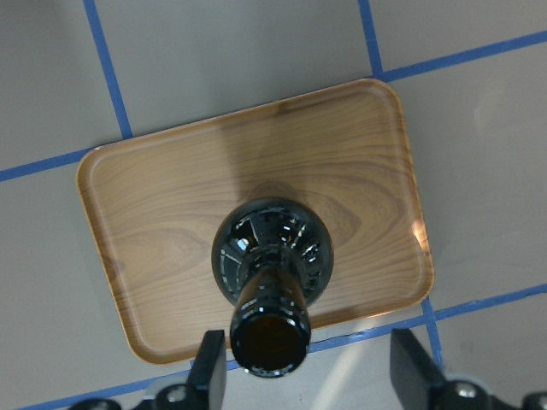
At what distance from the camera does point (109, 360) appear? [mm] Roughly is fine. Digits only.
406

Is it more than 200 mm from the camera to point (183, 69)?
yes

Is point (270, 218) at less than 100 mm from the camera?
no

